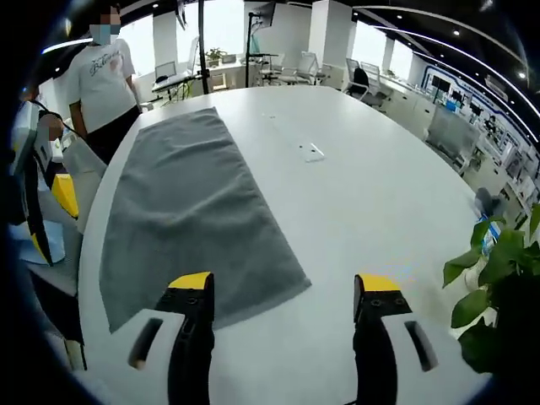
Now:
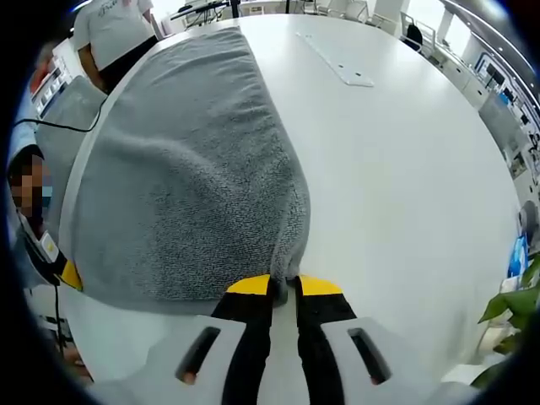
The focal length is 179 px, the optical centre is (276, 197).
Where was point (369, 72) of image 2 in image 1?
[324, 144]
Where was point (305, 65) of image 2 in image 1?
[276, 150]
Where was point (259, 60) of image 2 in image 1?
[239, 147]
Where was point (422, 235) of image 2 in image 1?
[372, 248]
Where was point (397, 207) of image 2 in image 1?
[350, 236]
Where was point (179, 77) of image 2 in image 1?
[182, 162]
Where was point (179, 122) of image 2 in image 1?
[198, 204]
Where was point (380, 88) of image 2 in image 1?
[331, 157]
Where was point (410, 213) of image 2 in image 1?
[360, 238]
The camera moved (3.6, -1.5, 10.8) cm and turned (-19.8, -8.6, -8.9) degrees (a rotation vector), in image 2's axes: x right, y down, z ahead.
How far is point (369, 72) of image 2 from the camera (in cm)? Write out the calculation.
Match in image 1: (324, 144)
Lens distortion: too large to triangulate
Estimated depth ≈ 23.9 cm
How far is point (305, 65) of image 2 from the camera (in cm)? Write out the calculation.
Match in image 1: (276, 150)
Lens distortion: too large to triangulate
Estimated depth ≈ 23.6 cm
